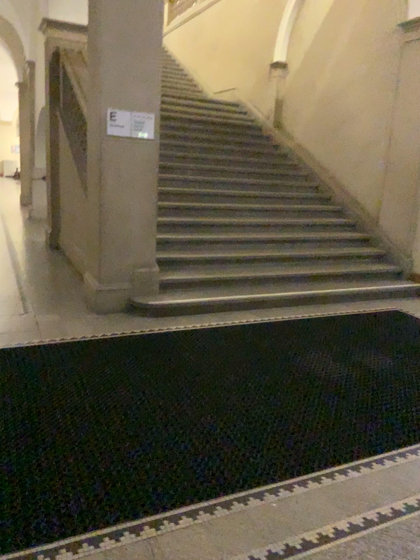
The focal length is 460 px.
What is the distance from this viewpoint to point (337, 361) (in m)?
3.59

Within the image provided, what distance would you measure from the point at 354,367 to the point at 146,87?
2.90 m

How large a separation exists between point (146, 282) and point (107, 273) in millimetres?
523

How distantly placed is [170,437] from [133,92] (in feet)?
9.63

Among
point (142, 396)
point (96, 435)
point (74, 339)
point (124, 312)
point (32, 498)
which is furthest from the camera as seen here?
point (124, 312)

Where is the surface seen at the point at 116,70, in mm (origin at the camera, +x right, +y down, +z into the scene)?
(-797, -1742, 3961)

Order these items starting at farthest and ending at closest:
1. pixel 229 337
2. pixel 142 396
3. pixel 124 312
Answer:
pixel 124 312 → pixel 229 337 → pixel 142 396

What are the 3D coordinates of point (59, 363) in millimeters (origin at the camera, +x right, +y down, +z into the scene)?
(-1058, 630, 3268)

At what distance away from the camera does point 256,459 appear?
230 cm

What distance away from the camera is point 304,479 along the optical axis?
218cm

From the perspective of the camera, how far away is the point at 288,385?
315 cm

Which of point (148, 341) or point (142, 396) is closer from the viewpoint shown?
point (142, 396)

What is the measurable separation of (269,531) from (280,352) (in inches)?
75.7

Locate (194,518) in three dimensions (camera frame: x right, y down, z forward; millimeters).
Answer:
(-59, 1003, 1901)

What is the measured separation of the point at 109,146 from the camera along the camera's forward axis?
4.16 metres

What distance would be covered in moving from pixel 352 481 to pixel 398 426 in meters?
0.65

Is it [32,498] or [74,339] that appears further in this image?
[74,339]

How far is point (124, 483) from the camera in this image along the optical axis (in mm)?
2074

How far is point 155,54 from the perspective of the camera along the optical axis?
13.3 ft

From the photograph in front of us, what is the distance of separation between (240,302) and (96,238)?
1602mm

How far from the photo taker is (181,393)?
295 cm

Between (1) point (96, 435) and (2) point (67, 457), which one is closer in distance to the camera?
(2) point (67, 457)

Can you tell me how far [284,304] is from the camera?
16.1 feet
